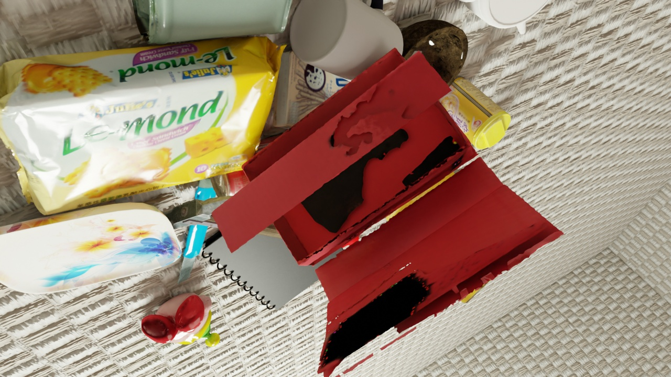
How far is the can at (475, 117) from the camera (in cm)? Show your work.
Opposite edges: (446, 94), (501, 139)
Actual span ≈ 10.9 cm
Span in pixels = sqrt((501 - 446)^2 + (139 - 94)^2) = 71 px
Focal length ≈ 480 px
Distance from the camera = focal length * actual span / span in pixels = 480 * 10.9 / 71 = 73.7 cm
